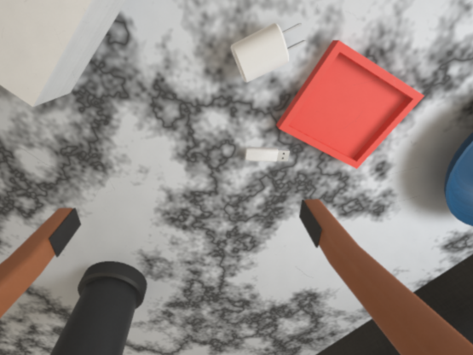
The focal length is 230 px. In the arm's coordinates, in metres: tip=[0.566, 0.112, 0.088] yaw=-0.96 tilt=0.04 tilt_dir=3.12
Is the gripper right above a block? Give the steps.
Block: pixel (45, 15)
Spot straight below the gripper: (201, 117)
Error right in the picture: about -0.089 m
Error up in the picture: about 0.083 m
Picture right, in the arm's axes = (cos(yaw), sin(yaw)) = (cos(-0.96), sin(-0.96)) = (0.574, -0.819)
Picture up, in the arm's axes = (-sin(yaw), cos(yaw)) = (0.819, 0.574)
Move = error right * picture right + error up * picture up = -0.089 * (0.574, -0.819) + 0.083 * (0.819, 0.574) = (0.017, 0.121) m
New position = tip + move = (0.566, 0.112) + (0.017, 0.121) = (0.583, 0.233) m
Length of the move = sqrt(0.017^2 + 0.121^2) = 0.122 m
Lined up (within 0.02 m)? 0.122 >= 0.02, so no
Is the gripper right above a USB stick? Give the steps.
USB stick: pixel (266, 154)
Spot straight below the gripper: (201, 117)
Error right in the picture: about 0.063 m
Error up in the picture: about -0.038 m
Picture right, in the arm's axes = (cos(yaw), sin(yaw)) = (cos(-0.96), sin(-0.96)) = (0.574, -0.819)
Picture up, in the arm's axes = (-sin(yaw), cos(yaw)) = (0.819, 0.574)
Move = error right * picture right + error up * picture up = 0.063 * (0.574, -0.819) + (-0.038) * (0.819, 0.574) = (0.005, -0.073) m
New position = tip + move = (0.566, 0.112) + (0.005, -0.073) = (0.571, 0.039) m
Length of the move = sqrt(0.005^2 + (-0.073)^2) = 0.073 m
Lined up (within 0.02 m)? 0.073 >= 0.02, so no
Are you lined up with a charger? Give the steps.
Charger: pixel (262, 51)
Spot straight below the gripper: (201, 117)
Error right in the picture: about 0.050 m
Error up in the picture: about 0.057 m
Picture right, in the arm's axes = (cos(yaw), sin(yaw)) = (cos(-0.96), sin(-0.96)) = (0.574, -0.819)
Picture up, in the arm's axes = (-sin(yaw), cos(yaw)) = (0.819, 0.574)
Move = error right * picture right + error up * picture up = 0.050 * (0.574, -0.819) + 0.057 * (0.819, 0.574) = (0.075, -0.008) m
New position = tip + move = (0.566, 0.112) + (0.075, -0.008) = (0.641, 0.104) m
Length of the move = sqrt(0.075^2 + (-0.008)^2) = 0.075 m
Lined up (within 0.02 m)? 0.075 >= 0.02, so no
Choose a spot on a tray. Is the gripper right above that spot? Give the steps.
Tray: pixel (348, 105)
Spot straight below the gripper: (201, 117)
Error right in the picture: about 0.135 m
Error up in the picture: about 0.008 m
Picture right, in the arm's axes = (cos(yaw), sin(yaw)) = (cos(-0.96), sin(-0.96)) = (0.574, -0.819)
Picture up, in the arm's axes = (-sin(yaw), cos(yaw)) = (0.819, 0.574)
Move = error right * picture right + error up * picture up = 0.135 * (0.574, -0.819) + 0.008 * (0.819, 0.574) = (0.084, -0.106) m
New position = tip + move = (0.566, 0.112) + (0.084, -0.106) = (0.650, 0.006) m
Length of the move = sqrt(0.084^2 + (-0.106)^2) = 0.135 m
Lined up (within 0.02 m)? 0.135 >= 0.02, so no
